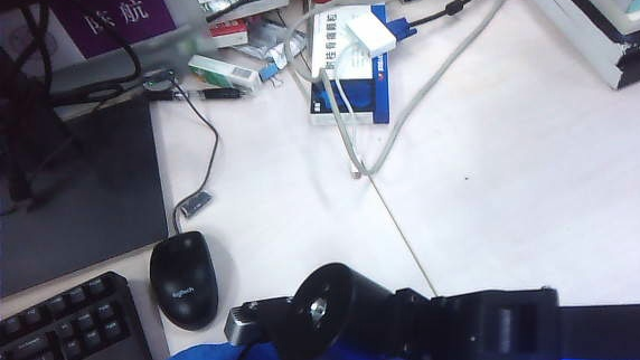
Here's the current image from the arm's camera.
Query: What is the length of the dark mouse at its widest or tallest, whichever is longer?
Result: 10.3 centimetres.
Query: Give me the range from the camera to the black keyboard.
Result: 47.7 centimetres.
